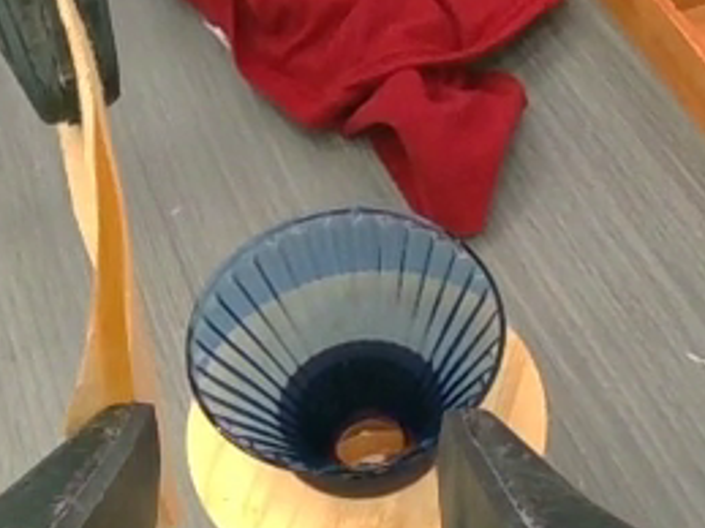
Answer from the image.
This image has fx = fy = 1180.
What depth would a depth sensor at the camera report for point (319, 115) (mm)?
643 millimeters
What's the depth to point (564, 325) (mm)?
570 millimeters
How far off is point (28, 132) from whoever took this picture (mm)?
701 millimeters
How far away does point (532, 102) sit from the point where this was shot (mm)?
661 millimeters
